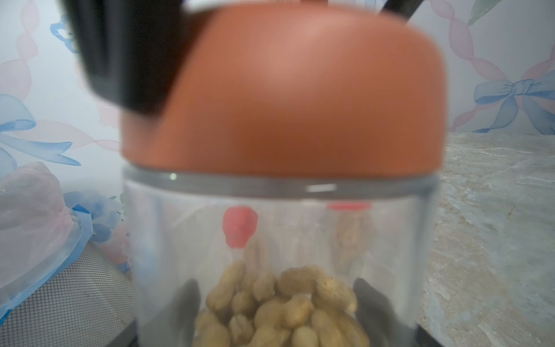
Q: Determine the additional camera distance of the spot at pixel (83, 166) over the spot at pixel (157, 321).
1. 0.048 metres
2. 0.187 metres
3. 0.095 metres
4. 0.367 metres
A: 4. 0.367 metres
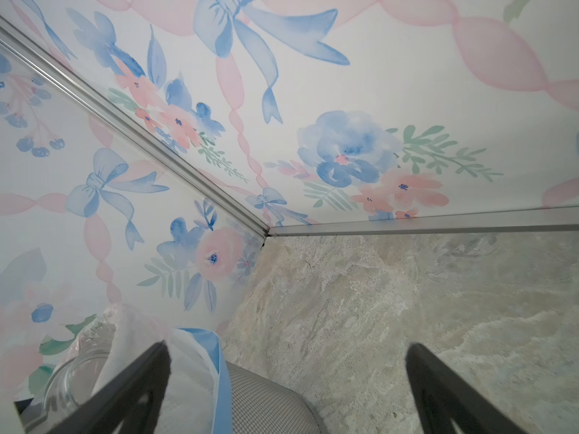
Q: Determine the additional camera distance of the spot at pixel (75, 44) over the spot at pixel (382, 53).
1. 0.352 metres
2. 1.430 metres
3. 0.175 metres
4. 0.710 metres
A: 3. 0.175 metres
